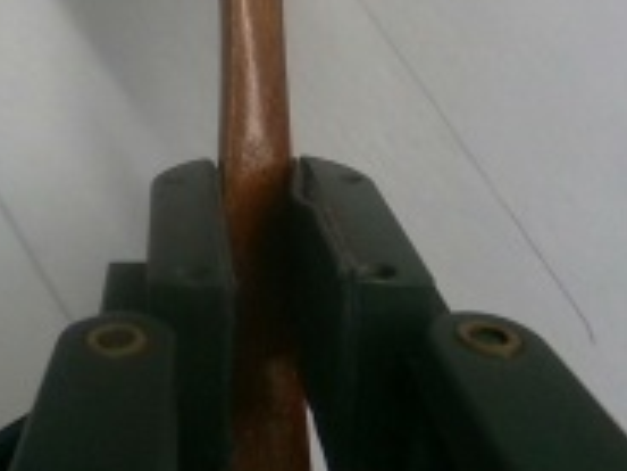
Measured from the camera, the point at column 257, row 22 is 0.098 m away.
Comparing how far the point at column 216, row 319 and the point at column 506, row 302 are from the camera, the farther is the point at column 506, row 302.
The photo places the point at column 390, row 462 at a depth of 0.080 m.
